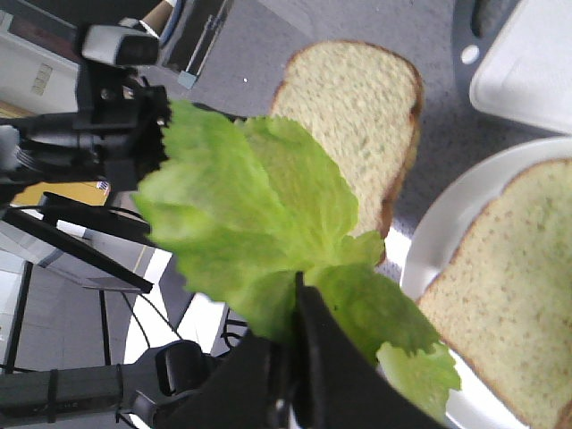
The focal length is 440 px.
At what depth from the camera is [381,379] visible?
0.07 metres

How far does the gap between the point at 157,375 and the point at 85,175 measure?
29.0 centimetres

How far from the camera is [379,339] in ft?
0.41

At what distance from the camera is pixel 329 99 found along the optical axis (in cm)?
30.1

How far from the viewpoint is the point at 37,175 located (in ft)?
1.19

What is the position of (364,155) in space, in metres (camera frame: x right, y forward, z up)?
(0.054, 0.293, 0.032)

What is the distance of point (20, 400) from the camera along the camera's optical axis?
45.9 cm

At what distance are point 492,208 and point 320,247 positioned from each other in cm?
20.2

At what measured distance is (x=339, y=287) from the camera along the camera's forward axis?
127 millimetres

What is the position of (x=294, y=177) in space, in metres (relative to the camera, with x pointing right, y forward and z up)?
(0.003, 0.126, 0.008)

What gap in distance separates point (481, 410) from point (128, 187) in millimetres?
294

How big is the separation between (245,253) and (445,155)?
28.9 cm

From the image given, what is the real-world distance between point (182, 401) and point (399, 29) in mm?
475

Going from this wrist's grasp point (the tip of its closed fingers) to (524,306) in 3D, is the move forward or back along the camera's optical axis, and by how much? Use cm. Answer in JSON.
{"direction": "forward", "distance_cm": 13.2}

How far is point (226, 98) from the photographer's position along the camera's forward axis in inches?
33.20

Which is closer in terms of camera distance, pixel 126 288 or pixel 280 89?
pixel 280 89

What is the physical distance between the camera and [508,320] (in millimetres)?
253

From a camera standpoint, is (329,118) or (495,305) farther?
(329,118)

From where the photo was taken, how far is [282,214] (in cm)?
11.6

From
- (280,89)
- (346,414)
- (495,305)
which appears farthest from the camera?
(280,89)

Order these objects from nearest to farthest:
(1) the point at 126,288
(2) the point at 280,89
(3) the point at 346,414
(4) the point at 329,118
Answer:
(3) the point at 346,414, (4) the point at 329,118, (2) the point at 280,89, (1) the point at 126,288

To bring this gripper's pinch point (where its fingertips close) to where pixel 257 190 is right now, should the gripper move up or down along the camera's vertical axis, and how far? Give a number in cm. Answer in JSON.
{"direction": "up", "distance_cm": 3.5}

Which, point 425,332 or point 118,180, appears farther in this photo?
point 118,180

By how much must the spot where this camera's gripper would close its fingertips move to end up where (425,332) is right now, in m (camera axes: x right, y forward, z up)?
(0.039, 0.013, -0.006)

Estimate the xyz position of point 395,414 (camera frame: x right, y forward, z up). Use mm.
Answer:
(16, 63, -30)

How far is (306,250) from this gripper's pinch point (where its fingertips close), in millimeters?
20

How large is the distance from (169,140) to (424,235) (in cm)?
26.3
